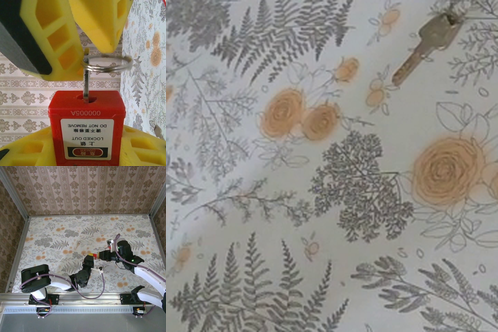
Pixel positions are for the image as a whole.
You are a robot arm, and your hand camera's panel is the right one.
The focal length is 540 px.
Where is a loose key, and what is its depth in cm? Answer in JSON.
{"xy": [433, 30], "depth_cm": 32.3}
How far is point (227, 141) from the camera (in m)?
0.427
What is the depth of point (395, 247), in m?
0.291
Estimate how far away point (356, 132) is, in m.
0.339
